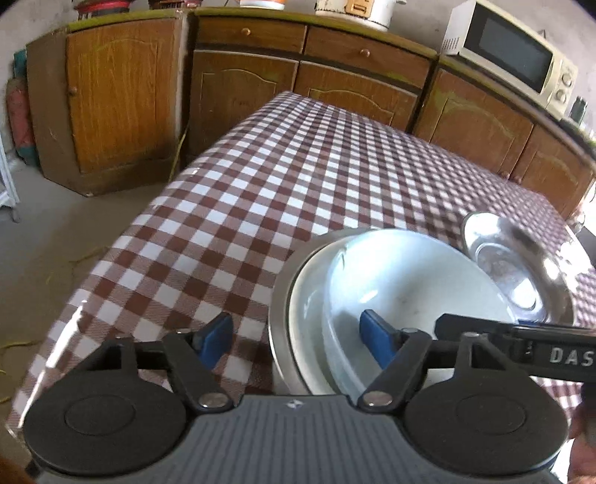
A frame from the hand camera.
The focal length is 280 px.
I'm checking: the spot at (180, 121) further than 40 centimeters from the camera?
yes

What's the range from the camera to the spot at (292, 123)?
approx. 44.6 centimeters

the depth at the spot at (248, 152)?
approx. 32.6 centimeters

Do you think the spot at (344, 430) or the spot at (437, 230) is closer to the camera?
the spot at (344, 430)

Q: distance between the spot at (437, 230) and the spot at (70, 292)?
approx. 87.6 centimeters

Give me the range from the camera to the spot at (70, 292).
approx. 58.6 centimeters

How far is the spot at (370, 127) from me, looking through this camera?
approx. 54.3 centimeters

